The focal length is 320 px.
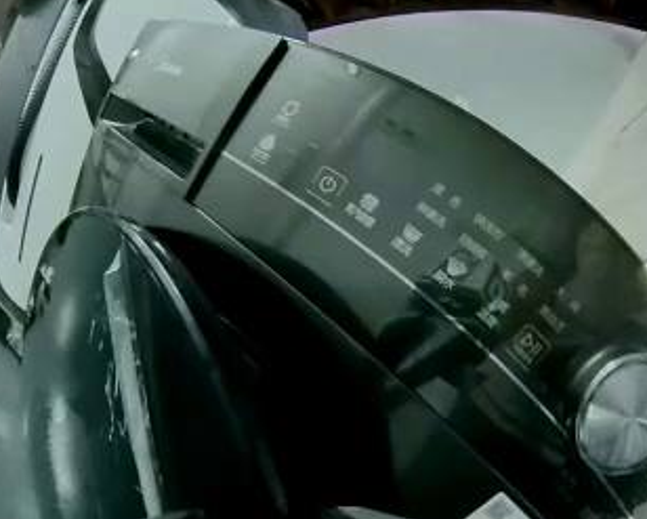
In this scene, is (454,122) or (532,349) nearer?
(532,349)

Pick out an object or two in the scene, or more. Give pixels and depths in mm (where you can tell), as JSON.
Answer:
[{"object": "control panel", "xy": [423, 213], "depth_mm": 166}, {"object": "door", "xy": [97, 391]}]

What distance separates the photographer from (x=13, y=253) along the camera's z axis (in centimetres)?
49.3

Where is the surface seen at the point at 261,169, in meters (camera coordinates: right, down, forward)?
(-0.037, -0.057, 0.199)

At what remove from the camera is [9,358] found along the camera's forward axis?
1.862 ft

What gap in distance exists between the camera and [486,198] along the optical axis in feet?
0.518

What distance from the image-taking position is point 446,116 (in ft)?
0.554

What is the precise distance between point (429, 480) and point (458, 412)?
0.044 meters

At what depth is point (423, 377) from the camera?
158 mm

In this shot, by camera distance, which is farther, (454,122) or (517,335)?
(454,122)

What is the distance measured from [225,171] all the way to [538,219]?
18.0cm

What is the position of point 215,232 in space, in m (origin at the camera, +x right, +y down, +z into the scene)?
(-0.071, -0.020, 0.208)

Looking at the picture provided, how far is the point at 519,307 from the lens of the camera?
0.148 metres

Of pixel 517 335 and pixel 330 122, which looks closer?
pixel 517 335

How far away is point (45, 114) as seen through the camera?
0.465m

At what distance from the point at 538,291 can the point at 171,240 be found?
23.1 centimetres

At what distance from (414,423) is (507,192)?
127 millimetres

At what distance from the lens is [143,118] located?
25.1 centimetres
